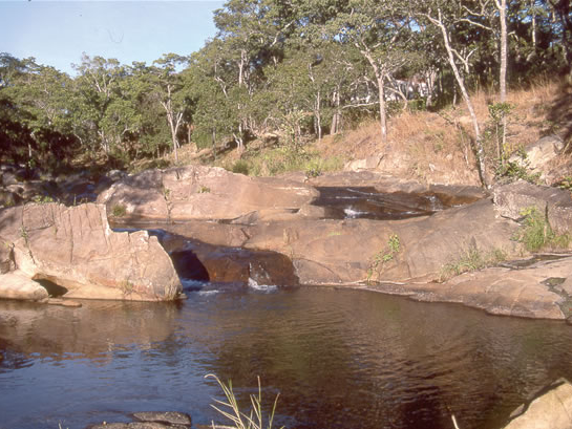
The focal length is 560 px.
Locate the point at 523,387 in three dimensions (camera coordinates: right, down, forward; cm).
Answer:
(309, 226, 736)

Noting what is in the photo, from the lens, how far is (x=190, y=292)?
1291 cm

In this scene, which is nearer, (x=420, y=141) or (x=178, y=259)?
(x=178, y=259)

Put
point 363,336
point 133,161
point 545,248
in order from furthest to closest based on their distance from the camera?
point 133,161
point 545,248
point 363,336

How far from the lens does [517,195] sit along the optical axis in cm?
1357

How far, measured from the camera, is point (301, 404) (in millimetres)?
6890

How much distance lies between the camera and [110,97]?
129ft

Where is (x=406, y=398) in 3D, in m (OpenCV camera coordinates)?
(1.52, 2.32, 7.07)

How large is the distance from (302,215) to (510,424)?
13.4 meters

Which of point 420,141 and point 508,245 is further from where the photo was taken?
point 420,141

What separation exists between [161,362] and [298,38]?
1269 inches

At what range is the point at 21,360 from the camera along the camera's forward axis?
8.39 meters

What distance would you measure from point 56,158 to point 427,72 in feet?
87.9

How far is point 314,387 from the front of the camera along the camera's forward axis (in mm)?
7377

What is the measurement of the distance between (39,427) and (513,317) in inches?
322

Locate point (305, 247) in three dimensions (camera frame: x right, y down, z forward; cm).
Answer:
(51, 83, 1428)

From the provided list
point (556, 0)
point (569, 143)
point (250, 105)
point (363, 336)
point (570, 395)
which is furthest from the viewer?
point (250, 105)

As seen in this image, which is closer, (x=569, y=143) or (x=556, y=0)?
(x=569, y=143)

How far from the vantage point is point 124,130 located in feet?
128

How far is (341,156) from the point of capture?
1108 inches

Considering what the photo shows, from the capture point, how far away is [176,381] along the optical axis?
7.58 meters

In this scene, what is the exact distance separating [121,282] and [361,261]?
565cm

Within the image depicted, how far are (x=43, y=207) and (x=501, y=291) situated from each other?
1031 cm
